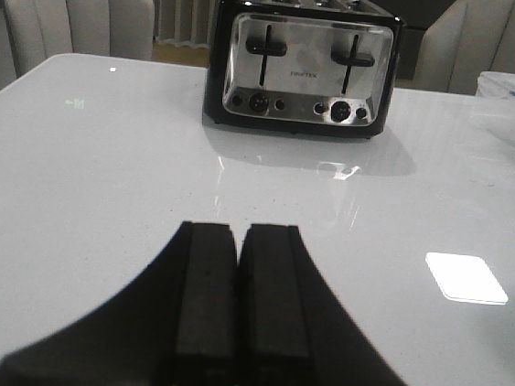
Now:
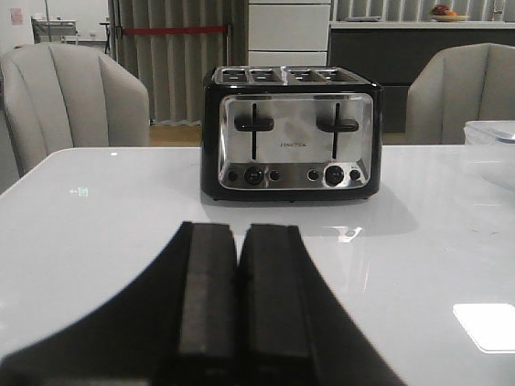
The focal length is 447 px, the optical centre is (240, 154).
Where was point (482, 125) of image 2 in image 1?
[497, 77]
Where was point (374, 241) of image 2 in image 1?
[371, 181]
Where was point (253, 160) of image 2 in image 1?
[260, 86]
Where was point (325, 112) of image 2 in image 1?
[341, 43]
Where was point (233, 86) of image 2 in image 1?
[249, 3]
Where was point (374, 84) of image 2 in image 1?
[397, 18]
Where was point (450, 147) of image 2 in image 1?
[459, 97]
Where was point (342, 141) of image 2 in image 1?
[354, 76]
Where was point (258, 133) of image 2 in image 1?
[269, 57]
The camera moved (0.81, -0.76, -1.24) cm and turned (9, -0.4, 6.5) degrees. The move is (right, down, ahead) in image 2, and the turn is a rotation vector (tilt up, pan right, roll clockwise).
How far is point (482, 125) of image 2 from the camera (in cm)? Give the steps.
Match in image 1: (497, 77)
Lens distortion: small
Corrected for the turn = (497, 77) rotated by (-9, 0.4, -6.5) degrees = (490, 119)
Parallax in x = 490 - 482 = 8 px, too small to triangulate
Estimated depth ≈ 79.1 cm
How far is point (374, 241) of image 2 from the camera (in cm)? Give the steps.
Match in image 1: (371, 181)
Lens distortion: small
Corrected for the turn = (371, 181) rotated by (-9, 0.4, -6.5) degrees = (383, 237)
Parallax in x = 383 - 374 = 9 px, too small to triangulate
Estimated depth ≈ 55.0 cm
